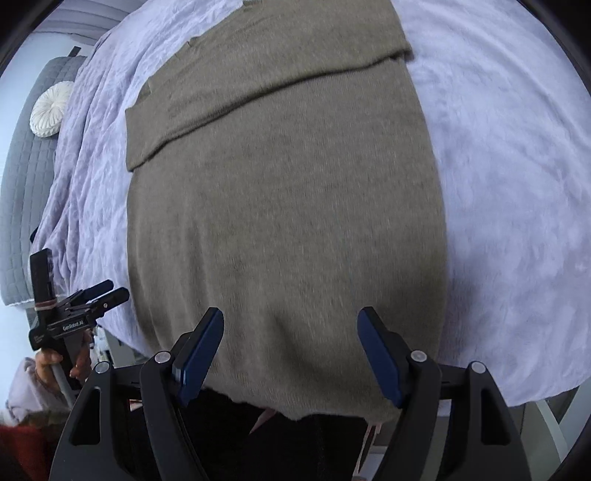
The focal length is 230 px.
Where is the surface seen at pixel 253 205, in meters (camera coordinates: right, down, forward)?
(-0.030, -0.038, 0.184)

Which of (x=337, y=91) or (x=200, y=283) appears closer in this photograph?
(x=337, y=91)

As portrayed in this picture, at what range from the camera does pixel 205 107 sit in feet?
0.681

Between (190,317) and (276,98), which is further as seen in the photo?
(190,317)

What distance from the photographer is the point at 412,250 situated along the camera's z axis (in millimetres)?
132

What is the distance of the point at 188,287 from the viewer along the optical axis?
0.722 ft

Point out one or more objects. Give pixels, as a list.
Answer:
- grey quilted headboard (22, 177)
- round white cushion (50, 109)

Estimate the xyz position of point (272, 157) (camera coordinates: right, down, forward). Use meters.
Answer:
(-0.015, -0.078, 0.177)

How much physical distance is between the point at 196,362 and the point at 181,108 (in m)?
0.297

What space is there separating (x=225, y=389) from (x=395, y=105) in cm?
31.6

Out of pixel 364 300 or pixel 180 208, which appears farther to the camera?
pixel 180 208

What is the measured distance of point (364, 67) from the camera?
0.140 m

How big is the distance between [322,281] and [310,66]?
7.50 inches

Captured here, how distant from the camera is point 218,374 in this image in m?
0.213

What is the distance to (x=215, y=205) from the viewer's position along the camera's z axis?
0.202m

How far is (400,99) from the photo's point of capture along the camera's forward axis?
0.130 m

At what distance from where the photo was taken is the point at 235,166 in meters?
0.193

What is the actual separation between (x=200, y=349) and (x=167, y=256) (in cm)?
19.6
